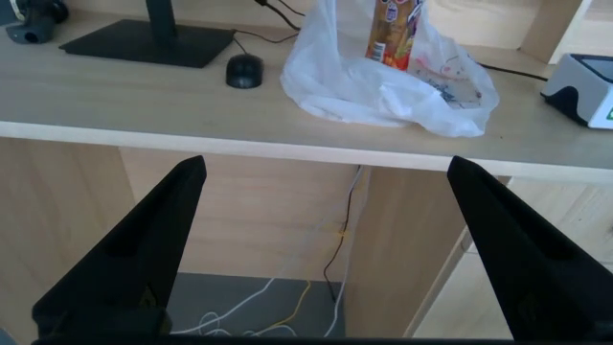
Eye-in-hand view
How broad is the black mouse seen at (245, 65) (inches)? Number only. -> 1.9
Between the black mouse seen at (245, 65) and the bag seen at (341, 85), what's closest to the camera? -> bag
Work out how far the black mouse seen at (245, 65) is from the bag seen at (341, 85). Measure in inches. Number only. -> 5.9
